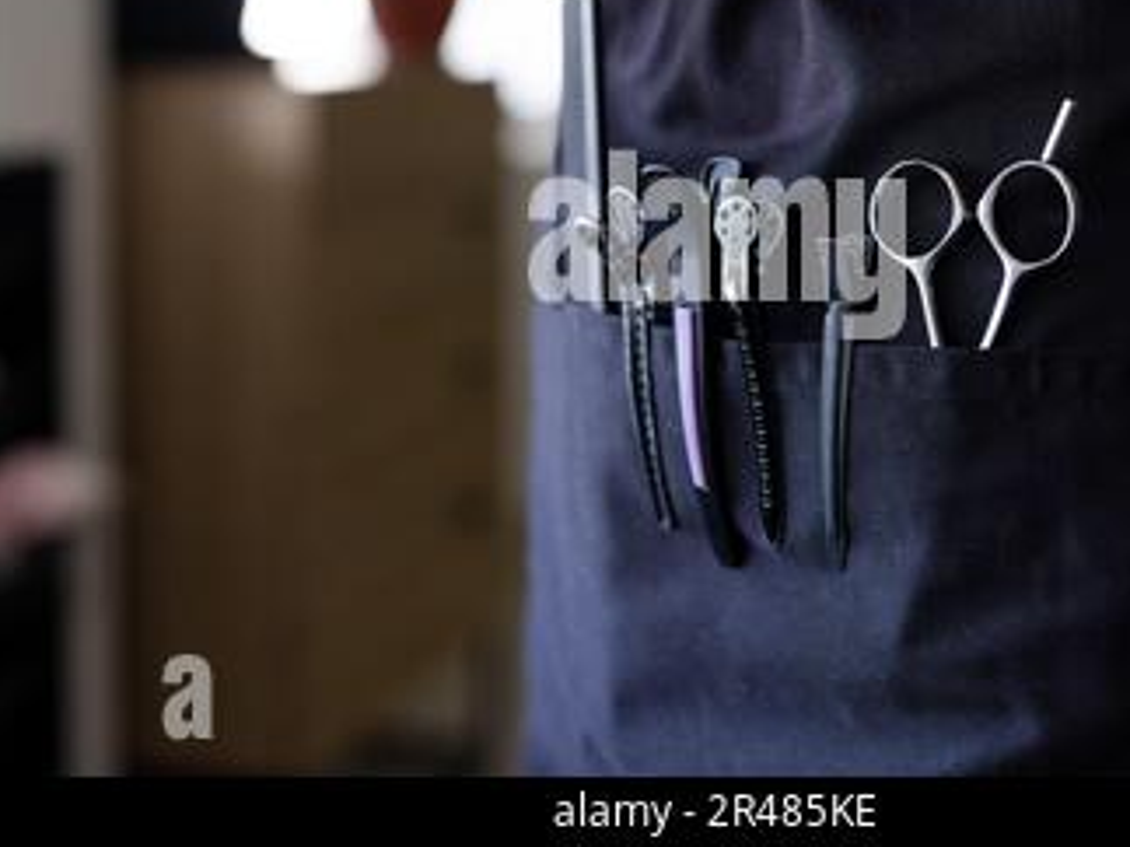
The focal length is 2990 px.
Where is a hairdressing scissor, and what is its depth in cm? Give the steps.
Location: (988, 229)
Endpoints: (911, 274), (1075, 106)
Apparent size = √((1075 − 911)² + (274 − 106)²) = 235 px
True size ≈ 7.5 cm
Distance from the camera = focal length × true size / apparent size = 2990 × 7.5 / 235 = 95.4 cm
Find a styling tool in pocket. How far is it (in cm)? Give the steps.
Location: (746, 334)
Endpoints: (725, 162), (774, 544)
Apparent size = √((774 − 725)² + (544 − 162)²) = 385 px
True size ≈ 12.5 cm
Distance from the camera = focal length × true size / apparent size = 2990 × 12.5 / 385 = 97.1 cm
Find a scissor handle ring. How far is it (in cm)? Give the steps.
Location: (991, 215)
Endpoints: (1016, 271), (1037, 159)
Apparent size = √((1037 − 1016)² + (271 − 159)²) = 114 px
True size ≈ 3.6 cm
Distance from the camera = focal length × true size / apparent size = 2990 × 3.6 / 114 = 94.4 cm
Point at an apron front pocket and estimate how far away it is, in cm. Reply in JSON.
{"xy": [946, 572], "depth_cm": 94.9}
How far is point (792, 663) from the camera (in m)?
0.981
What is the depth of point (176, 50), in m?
2.799
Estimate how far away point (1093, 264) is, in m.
0.950
